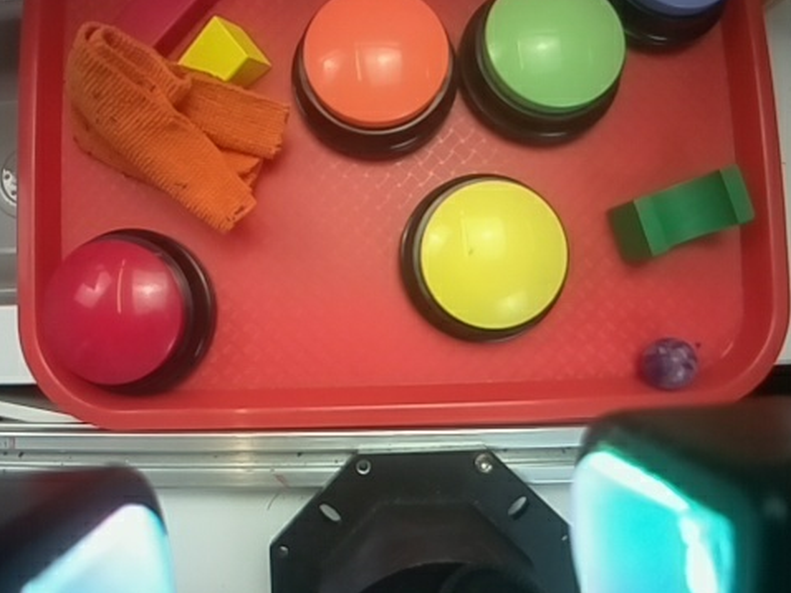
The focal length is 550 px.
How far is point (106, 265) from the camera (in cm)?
26.2
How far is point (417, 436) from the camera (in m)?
0.286
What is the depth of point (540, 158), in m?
0.296
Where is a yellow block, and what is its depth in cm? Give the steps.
Pixel: (224, 52)
Edge pixels: (196, 35), (255, 80)
Apparent span = sqrt((255 - 196)^2 + (80 - 35)^2) = 74 px
Physical span ≈ 3.6 cm
Distance from the camera = focal length * physical span / apparent span = 550 * 3.6 / 74 = 26.8 cm
